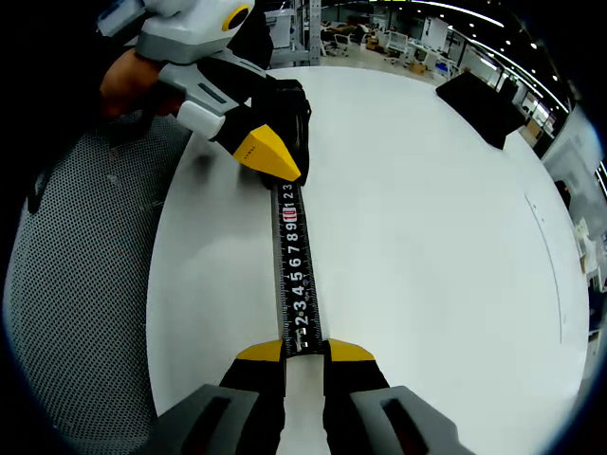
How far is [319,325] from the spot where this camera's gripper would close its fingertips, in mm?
18

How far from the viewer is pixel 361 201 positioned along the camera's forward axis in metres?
0.172

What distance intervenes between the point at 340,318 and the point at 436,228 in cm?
12.2

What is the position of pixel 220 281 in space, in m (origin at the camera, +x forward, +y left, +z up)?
(0.143, 0.066, -0.031)

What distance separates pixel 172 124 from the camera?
0.740 feet

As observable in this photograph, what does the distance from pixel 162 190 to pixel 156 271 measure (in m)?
0.113

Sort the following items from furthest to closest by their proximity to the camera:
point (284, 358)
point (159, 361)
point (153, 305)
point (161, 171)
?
point (161, 171) > point (153, 305) > point (159, 361) > point (284, 358)

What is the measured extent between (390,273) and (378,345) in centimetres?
5.6

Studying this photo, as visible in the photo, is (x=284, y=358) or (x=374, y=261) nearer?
(x=284, y=358)

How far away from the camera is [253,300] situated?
0.138 m

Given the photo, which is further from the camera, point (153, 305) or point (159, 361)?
point (153, 305)

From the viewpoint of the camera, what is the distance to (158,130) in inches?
8.03

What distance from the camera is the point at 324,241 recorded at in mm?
157

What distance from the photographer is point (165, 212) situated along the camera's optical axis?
173 mm

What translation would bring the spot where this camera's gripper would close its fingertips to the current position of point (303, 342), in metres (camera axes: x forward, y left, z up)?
(-0.020, 0.006, 0.003)

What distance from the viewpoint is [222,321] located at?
13.1cm

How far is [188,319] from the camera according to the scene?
0.426 feet

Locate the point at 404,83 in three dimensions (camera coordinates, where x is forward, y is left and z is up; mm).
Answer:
(319, -230, 365)

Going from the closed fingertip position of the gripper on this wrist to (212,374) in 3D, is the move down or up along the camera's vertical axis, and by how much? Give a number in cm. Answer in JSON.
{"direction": "down", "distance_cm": 3.7}

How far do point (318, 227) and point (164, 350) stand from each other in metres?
0.167

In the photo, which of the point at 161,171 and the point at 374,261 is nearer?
the point at 374,261

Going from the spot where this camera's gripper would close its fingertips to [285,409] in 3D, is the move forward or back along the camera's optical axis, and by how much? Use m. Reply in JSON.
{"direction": "back", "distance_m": 0.022}

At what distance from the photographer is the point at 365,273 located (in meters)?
0.145

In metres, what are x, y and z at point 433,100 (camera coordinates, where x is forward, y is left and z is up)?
(0.291, -0.279, 0.304)

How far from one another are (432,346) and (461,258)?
87mm

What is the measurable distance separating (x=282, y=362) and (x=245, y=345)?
0.055m

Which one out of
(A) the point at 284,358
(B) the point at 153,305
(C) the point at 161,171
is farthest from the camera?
(C) the point at 161,171
